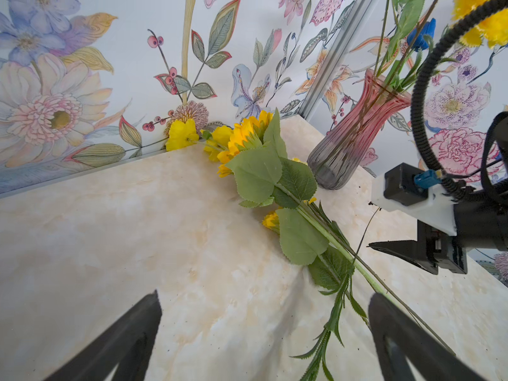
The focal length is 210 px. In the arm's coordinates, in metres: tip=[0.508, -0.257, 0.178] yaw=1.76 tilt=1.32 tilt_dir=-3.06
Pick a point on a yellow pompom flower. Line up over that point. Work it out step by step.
Yellow pompom flower: at (184, 135)
Going straight down, the gripper lands at: (198, 374)
Error right in the image ≈ -0.096 m
Error up in the image ≈ 0.295 m
Image right, in the arm's axes = (cos(yaw), sin(yaw)) = (cos(1.76), sin(1.76)) = (-0.188, 0.982)
Image up, in the arm's axes = (-sin(yaw), cos(yaw)) = (-0.982, -0.188)
Move = error right × image right + error up × image up = -0.096 × (-0.188, 0.982) + 0.295 × (-0.982, -0.188) = (-0.272, -0.150) m
Goal = tip + move = (0.508, -0.257) + (-0.272, -0.150) = (0.236, -0.407) m
Distance to move = √((-0.272)² + (-0.150)²) = 0.311 m
Lined up already (within 0.02 m)? 0.311 ≥ 0.02, so no
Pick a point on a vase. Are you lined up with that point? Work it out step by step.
Vase: at (334, 159)
Going straight down, the gripper lands at: (198, 374)
Error right in the image ≈ 0.195 m
Error up in the image ≈ 0.326 m
Image right, in the arm's axes = (cos(yaw), sin(yaw)) = (cos(1.76), sin(1.76)) = (-0.188, 0.982)
Image up, in the arm's axes = (-sin(yaw), cos(yaw)) = (-0.982, -0.188)
Move = error right × image right + error up × image up = 0.195 × (-0.188, 0.982) + 0.326 × (-0.982, -0.188) = (-0.357, 0.130) m
Goal = tip + move = (0.508, -0.257) + (-0.357, 0.130) = (0.151, -0.127) m
Distance to move = √((-0.357)² + 0.130²) = 0.380 m
Lined up (within 0.02 m)? 0.380 ≥ 0.02, so no
